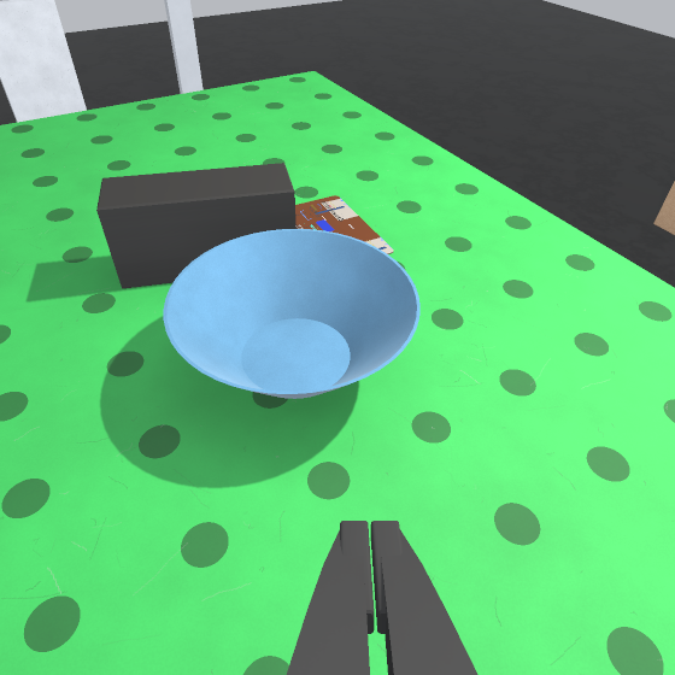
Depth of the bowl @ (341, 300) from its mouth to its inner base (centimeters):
4.0
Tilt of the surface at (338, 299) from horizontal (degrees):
52
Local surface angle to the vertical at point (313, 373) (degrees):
90
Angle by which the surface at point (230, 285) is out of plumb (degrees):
38
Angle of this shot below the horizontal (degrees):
44
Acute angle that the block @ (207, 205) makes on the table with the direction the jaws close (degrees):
13
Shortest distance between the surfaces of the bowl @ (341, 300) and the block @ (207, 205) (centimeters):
1.8
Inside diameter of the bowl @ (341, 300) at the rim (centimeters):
12.1
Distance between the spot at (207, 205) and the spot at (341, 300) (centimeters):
9.4
